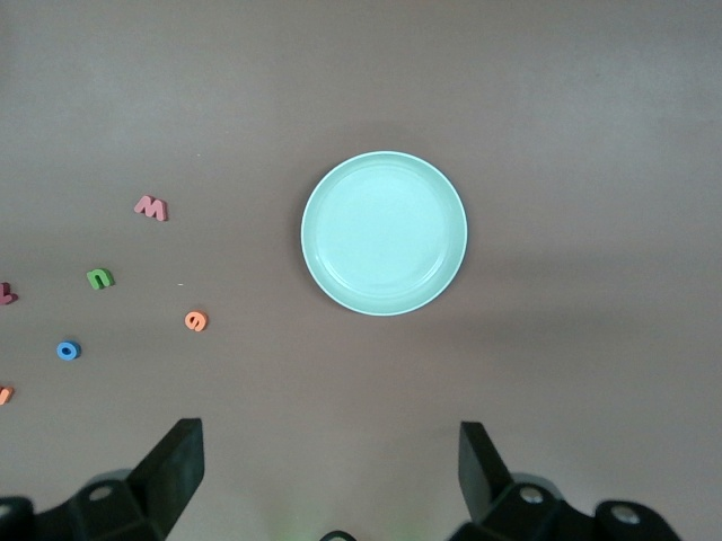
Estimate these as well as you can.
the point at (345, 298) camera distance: 545 mm
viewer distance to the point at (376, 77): 502 mm
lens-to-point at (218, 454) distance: 615 mm
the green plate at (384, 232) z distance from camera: 541 mm
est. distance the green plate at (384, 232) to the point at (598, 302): 301 mm
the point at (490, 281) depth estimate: 563 mm
